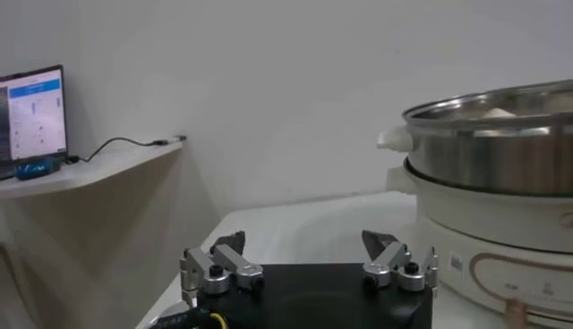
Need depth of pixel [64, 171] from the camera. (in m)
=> 0.556 m.
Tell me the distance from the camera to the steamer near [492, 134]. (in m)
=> 0.267 m.
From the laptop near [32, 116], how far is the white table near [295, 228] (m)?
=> 0.728 m.
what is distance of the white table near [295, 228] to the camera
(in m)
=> 0.626 m.
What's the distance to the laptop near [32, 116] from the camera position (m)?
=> 0.743 m.
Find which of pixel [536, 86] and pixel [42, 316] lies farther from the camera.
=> Pixel [42, 316].
